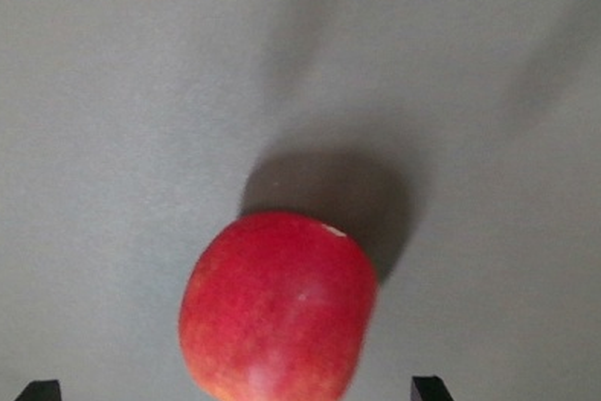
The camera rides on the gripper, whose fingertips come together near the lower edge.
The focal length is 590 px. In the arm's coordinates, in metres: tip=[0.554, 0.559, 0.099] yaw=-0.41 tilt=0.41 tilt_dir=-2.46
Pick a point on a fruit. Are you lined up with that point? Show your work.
Fruit: at (278, 302)
Spot straight below the gripper: (258, 322)
Gap right in the image: about 0.005 m
Gap up in the image: about 0.006 m
Image right, in the arm's axes = (cos(yaw), sin(yaw)) = (cos(-0.41), sin(-0.41)) = (0.917, -0.399)
Image up, in the arm's axes = (-sin(yaw), cos(yaw)) = (0.399, 0.917)
Move = gap right * image right + gap up * image up = 0.005 * (0.917, -0.399) + 0.006 * (0.399, 0.917) = (0.007, 0.004) m
New position = tip + move = (0.554, 0.559) + (0.007, 0.004) = (0.561, 0.563) m
Length of the move = sqrt(0.007^2 + 0.004^2) = 0.008 m
Lined up (within 0.02 m)? 0.008 < 0.02, so yes
